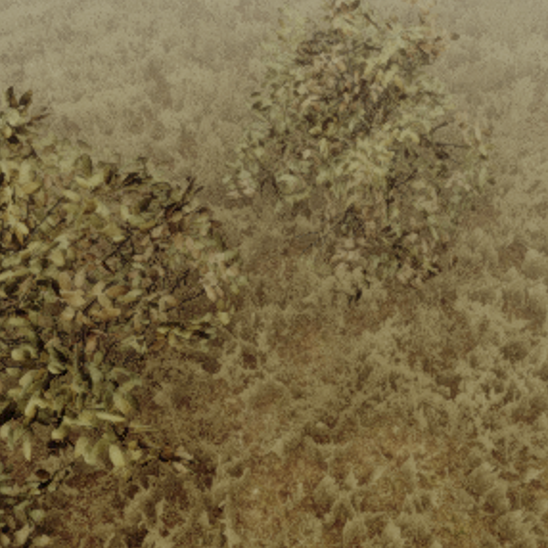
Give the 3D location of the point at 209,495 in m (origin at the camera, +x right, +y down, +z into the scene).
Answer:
(-0.41, 1.53, 4.82)

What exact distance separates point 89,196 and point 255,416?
237 cm

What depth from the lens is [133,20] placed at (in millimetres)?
8239

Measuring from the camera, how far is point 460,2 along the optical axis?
843cm

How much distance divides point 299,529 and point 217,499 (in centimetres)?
64

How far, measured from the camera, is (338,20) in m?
4.59

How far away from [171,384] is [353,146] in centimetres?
242

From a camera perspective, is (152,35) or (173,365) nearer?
(173,365)

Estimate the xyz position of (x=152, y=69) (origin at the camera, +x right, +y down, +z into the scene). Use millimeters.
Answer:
(-1619, -2797, 8269)

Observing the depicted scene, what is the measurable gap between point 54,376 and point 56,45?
5.96 metres

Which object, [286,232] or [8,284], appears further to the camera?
[286,232]

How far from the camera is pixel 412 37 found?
4.60 m

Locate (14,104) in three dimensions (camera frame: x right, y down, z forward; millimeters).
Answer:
(-1559, -1062, 3878)

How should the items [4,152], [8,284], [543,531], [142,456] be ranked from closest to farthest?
[8,284] → [4,152] → [543,531] → [142,456]

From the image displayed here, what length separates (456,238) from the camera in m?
6.08

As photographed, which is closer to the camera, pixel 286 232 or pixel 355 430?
pixel 355 430

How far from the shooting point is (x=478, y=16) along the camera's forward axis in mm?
8119

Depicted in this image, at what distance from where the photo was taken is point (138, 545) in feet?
16.3

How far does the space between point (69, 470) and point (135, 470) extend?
17.2 inches

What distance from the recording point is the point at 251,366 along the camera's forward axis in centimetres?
566

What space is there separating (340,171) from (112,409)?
7.58ft

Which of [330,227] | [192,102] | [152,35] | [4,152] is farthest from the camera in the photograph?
[152,35]

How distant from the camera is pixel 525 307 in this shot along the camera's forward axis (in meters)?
5.63
